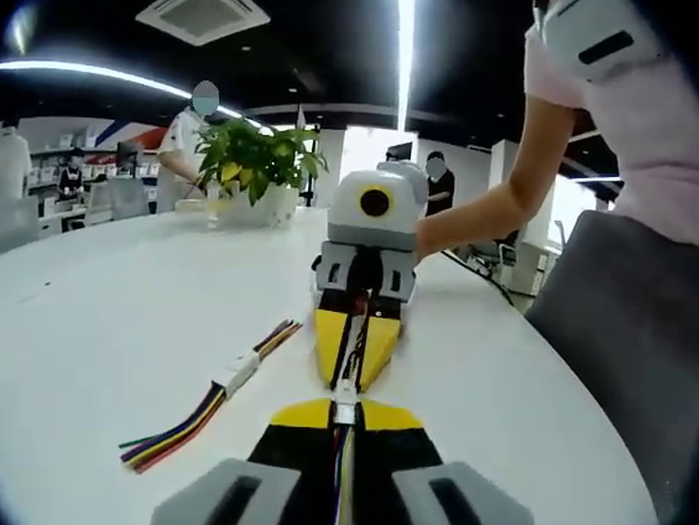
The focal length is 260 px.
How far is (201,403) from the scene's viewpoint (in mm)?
97

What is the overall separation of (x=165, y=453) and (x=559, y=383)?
9.98 inches

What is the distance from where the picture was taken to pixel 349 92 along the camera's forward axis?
3.725 metres

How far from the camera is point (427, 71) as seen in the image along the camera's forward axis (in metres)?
2.655

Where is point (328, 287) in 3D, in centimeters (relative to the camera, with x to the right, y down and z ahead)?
(-1.5, 1.8, 18.3)

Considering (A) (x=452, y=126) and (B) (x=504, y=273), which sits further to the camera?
(A) (x=452, y=126)

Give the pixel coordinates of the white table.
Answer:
[81, 331]

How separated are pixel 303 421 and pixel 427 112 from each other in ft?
16.287

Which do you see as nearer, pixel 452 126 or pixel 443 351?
pixel 443 351

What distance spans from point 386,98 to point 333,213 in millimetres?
4561

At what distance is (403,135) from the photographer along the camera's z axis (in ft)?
16.141

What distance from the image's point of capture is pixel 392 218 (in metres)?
0.206

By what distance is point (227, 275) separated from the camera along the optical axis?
0.296 meters

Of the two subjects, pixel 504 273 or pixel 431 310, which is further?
pixel 504 273

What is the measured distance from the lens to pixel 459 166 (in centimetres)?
488.4

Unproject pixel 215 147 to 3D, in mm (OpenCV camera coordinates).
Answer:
(-348, -305, 573)

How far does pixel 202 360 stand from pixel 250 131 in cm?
60.6

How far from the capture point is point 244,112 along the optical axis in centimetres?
449.8
